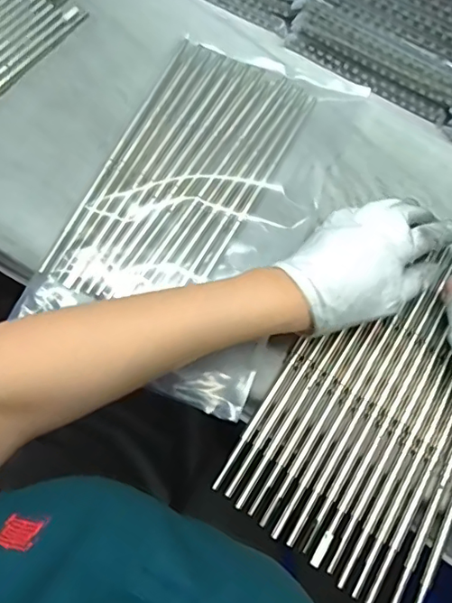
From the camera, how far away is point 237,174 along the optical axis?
0.447 m

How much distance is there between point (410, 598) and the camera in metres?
0.341

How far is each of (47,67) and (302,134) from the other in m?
0.245

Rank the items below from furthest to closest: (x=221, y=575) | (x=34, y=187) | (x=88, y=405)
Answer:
1. (x=34, y=187)
2. (x=88, y=405)
3. (x=221, y=575)

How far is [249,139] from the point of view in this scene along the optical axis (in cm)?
45.9

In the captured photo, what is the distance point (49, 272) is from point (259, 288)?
0.540 feet

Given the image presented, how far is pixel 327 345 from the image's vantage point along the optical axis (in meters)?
0.396

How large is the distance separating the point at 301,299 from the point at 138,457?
0.218m

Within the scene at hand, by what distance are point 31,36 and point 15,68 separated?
3.7 cm

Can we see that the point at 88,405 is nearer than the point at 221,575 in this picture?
No

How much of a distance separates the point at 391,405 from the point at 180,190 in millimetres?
235

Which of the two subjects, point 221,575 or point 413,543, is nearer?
point 221,575

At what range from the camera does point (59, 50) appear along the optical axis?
0.491 meters

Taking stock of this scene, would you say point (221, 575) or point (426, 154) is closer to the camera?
point (221, 575)

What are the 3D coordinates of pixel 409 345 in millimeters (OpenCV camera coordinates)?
(140, 33, 402)

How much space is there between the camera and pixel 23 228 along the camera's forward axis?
1.385ft

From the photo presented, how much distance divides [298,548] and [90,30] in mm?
485

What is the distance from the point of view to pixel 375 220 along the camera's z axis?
1.223ft

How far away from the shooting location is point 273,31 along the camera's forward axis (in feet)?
1.701

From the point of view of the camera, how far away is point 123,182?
1.416ft

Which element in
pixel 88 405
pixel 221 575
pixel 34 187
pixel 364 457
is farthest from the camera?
pixel 34 187

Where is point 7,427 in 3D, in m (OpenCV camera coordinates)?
(-0.122, 0.070, 0.296)

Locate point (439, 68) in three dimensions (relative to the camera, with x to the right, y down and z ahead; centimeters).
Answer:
(18.1, -19.8, 43.7)
